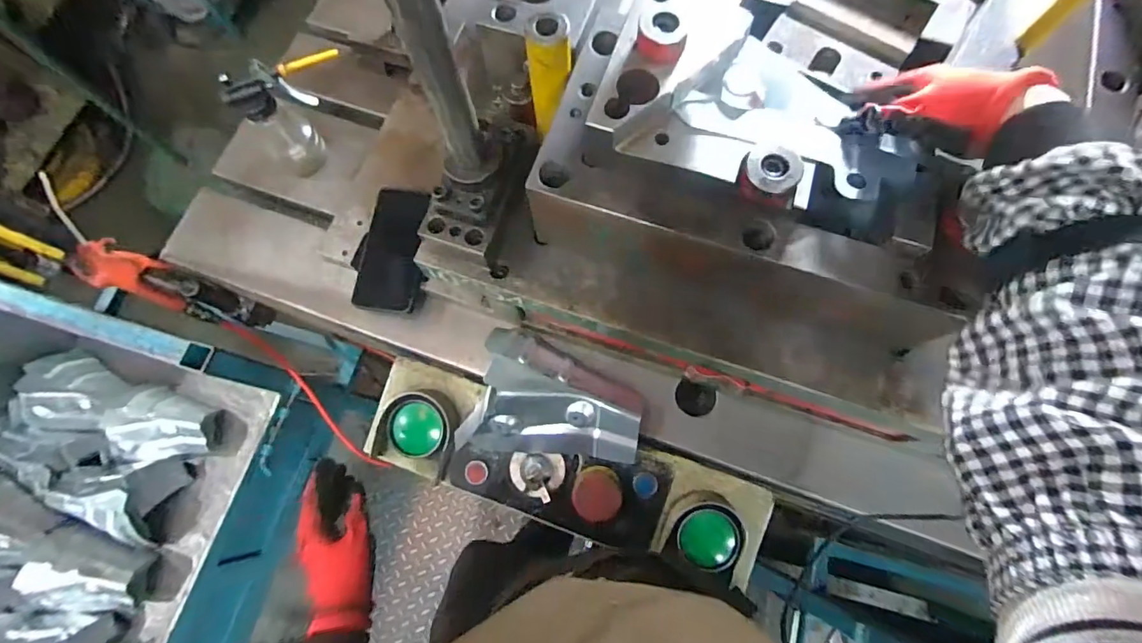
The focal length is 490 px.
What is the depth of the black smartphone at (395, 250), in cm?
63.3
